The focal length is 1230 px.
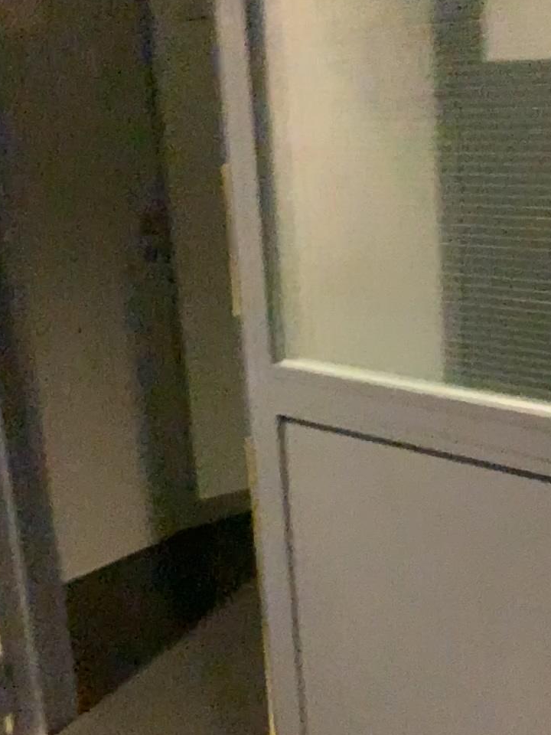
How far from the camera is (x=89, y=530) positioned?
3.74 metres

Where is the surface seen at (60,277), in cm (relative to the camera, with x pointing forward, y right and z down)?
(354, -62, -26)

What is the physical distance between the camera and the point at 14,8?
333cm

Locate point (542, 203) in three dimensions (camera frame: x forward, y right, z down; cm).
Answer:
(147, 32, -19)

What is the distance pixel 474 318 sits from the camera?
1.59m

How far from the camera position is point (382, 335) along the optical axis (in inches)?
67.0

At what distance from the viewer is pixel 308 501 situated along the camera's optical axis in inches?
73.5

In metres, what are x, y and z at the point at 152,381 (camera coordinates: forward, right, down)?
(3.91, -0.39, 0.04)

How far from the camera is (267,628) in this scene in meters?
1.98

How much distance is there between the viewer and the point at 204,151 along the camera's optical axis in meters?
3.86

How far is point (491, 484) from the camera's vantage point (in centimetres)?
161

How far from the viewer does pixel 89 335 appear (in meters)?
3.68
